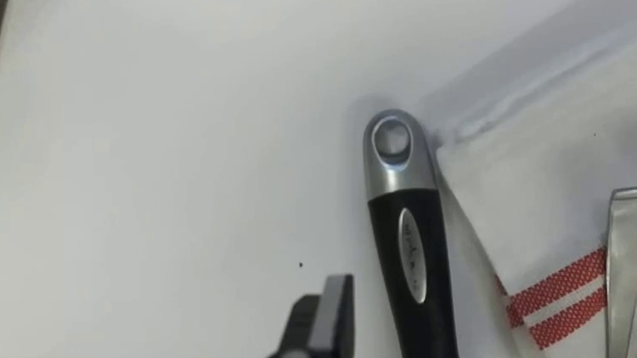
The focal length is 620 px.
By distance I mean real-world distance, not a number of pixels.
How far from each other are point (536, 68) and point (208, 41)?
0.136 metres

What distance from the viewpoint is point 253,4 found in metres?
0.266

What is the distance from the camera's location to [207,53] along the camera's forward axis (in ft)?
0.894

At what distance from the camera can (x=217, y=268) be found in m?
0.289

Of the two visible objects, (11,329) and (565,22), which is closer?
(565,22)

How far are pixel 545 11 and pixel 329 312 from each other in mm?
173

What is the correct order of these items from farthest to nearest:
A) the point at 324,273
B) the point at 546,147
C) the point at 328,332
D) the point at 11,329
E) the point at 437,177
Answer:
the point at 11,329, the point at 324,273, the point at 437,177, the point at 546,147, the point at 328,332

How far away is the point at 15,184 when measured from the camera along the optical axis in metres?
0.297

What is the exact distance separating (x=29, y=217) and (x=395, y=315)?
0.558 feet

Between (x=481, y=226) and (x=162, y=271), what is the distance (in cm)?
14.6

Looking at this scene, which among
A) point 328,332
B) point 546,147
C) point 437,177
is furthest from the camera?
point 437,177

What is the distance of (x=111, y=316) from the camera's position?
0.988 ft

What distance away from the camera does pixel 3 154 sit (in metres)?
0.296

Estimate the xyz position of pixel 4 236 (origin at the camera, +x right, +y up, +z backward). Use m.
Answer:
(-0.140, -0.027, -0.302)

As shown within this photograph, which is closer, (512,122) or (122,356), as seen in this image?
(512,122)

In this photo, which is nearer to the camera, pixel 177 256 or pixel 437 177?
pixel 437 177

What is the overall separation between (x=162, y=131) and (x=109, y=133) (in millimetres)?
23

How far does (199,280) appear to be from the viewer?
29.1cm

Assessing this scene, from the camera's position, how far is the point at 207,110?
277mm

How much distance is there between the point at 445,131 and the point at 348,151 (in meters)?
0.042

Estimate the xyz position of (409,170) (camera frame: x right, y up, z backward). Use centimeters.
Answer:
(3.7, 0.4, -24.8)

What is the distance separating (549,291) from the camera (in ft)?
0.771

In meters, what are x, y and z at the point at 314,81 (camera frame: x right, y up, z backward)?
(-0.001, 0.041, -0.267)
